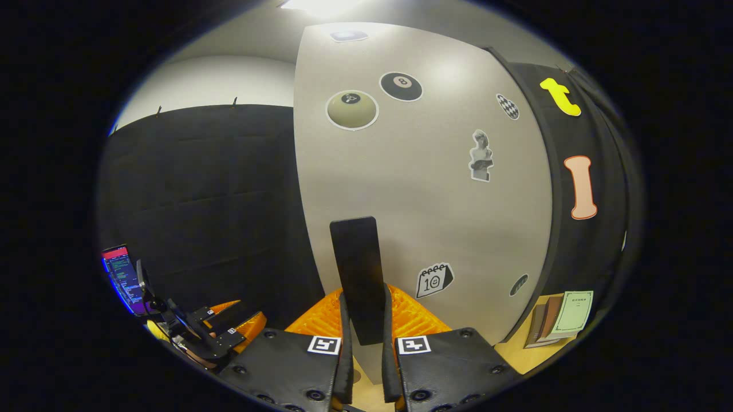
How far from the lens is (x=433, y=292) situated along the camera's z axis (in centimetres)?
14.6

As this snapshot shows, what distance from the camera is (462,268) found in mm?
151

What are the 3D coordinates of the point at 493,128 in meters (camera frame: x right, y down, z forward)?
(0.150, -0.109, 0.156)

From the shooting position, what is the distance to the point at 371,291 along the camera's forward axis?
4.25 inches

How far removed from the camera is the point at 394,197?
5.46 inches

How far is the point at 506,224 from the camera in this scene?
163 millimetres

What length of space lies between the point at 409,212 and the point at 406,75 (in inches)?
6.46

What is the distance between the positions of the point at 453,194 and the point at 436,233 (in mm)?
43

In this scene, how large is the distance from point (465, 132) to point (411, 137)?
6.9 centimetres

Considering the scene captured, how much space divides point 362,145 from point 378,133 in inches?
0.72

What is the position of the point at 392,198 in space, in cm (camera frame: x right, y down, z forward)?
(1.9, -1.0, 13.8)

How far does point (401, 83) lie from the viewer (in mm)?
139

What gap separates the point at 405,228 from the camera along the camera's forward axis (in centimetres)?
14.1

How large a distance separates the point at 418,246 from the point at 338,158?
103mm

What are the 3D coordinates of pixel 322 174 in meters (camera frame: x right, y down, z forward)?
(-0.035, -0.031, 0.136)

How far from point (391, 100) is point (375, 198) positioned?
105 millimetres

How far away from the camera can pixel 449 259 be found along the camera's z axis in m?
0.149

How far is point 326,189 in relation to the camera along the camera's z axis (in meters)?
0.137
